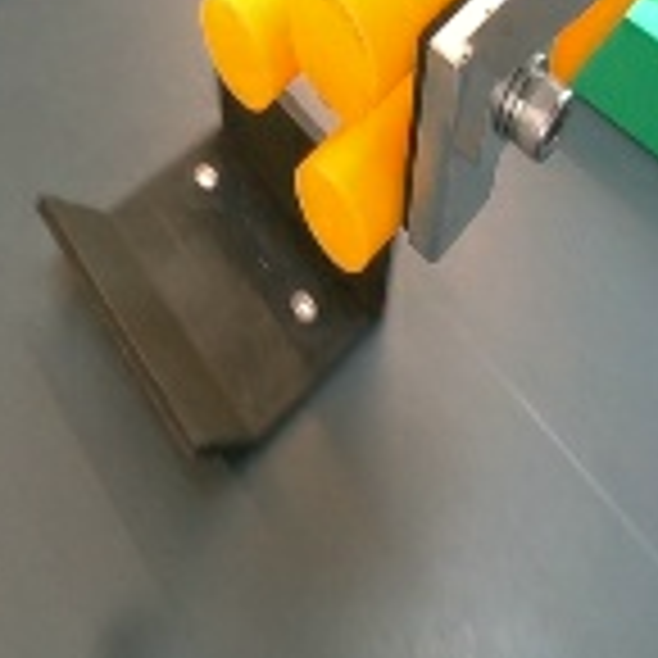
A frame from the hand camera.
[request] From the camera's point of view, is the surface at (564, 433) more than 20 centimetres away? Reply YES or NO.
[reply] YES
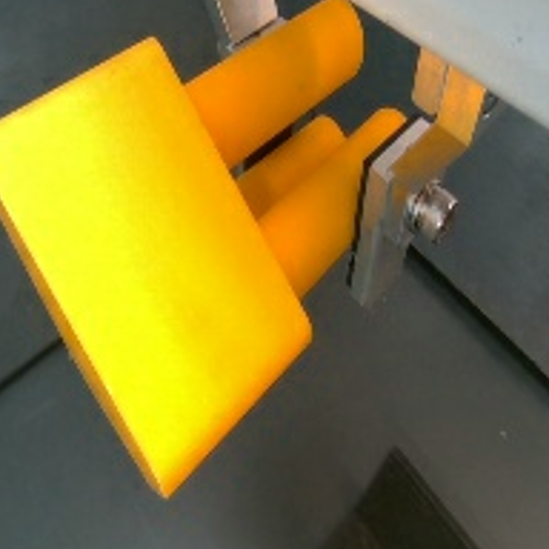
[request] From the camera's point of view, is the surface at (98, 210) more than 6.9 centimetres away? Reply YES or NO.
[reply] YES
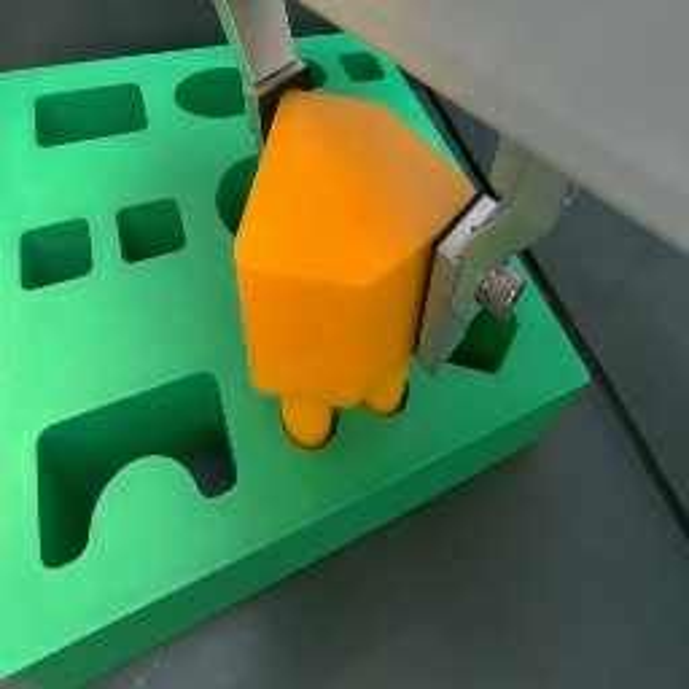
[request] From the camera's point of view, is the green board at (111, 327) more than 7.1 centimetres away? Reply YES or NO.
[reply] YES
